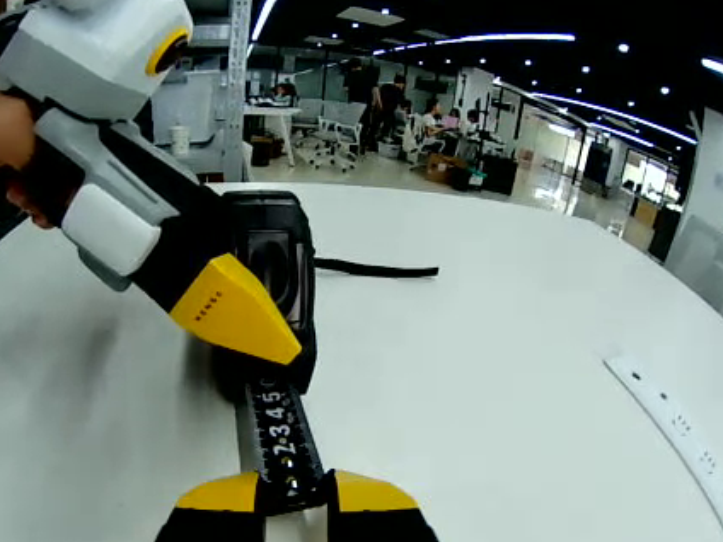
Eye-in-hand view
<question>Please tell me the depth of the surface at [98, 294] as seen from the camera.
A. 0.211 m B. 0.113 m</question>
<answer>A.</answer>
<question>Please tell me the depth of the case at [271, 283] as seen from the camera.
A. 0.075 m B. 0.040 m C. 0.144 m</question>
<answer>C.</answer>
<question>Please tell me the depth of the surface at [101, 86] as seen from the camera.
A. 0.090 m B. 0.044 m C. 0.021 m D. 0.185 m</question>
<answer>A.</answer>
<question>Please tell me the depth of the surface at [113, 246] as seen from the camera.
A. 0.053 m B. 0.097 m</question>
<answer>B.</answer>
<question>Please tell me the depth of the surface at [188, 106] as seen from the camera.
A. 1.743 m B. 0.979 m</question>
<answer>B.</answer>
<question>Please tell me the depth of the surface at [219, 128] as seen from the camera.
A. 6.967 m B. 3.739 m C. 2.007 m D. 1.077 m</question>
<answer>D.</answer>
